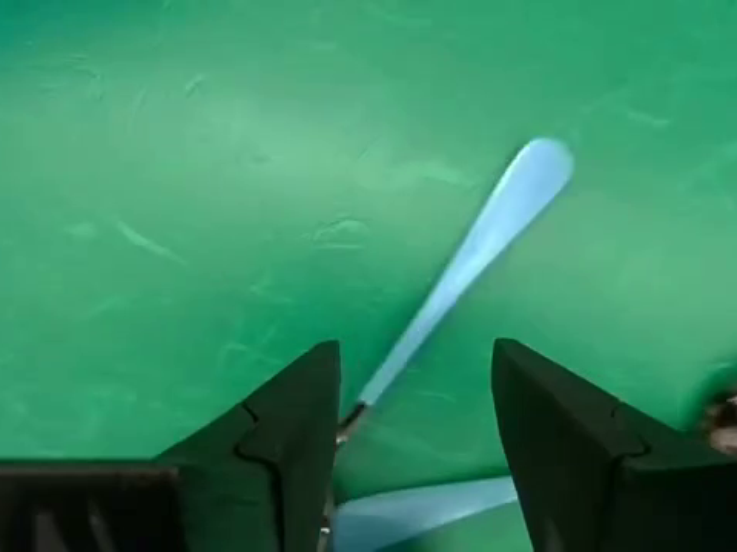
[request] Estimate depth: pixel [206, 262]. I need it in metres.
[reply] 0.157 metres
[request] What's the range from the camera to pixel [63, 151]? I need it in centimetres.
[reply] 15.3 centimetres
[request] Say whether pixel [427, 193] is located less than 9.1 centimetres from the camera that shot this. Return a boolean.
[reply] false
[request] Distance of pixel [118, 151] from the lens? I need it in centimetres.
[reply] 15.4 centimetres
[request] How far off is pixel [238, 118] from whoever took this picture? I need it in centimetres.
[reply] 15.7 centimetres
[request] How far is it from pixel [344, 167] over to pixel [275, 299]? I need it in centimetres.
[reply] 4.8 centimetres
